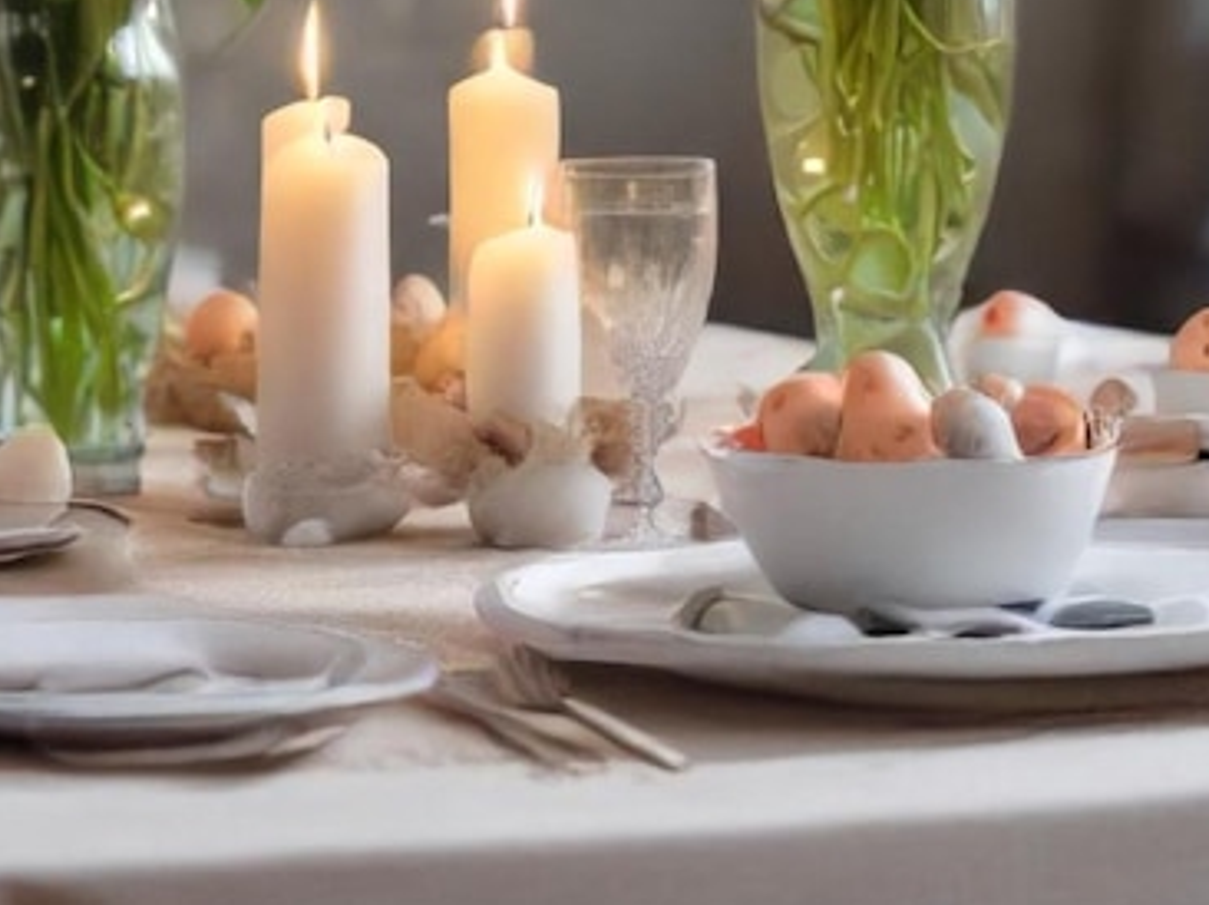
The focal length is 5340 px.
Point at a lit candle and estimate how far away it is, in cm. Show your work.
Location: (322, 279)
Opposite edges: (312, 11), (322, 460)
Span in pixels = sqrt((322 - 312)^2 + (460 - 11)^2) = 449 px
Actual span: about 19.9 cm
Distance = focal length * actual span / span in pixels = 5340 * 19.9 / 449 = 236.7 cm
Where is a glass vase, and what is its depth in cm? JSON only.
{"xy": [883, 57], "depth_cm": 248.1}
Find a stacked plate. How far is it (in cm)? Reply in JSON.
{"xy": [107, 678], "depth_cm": 188.3}
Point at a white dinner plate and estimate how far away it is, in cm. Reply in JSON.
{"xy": [870, 665], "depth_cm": 188.1}
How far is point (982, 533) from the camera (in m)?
1.969
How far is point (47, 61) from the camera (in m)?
2.502
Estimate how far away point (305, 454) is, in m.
2.353
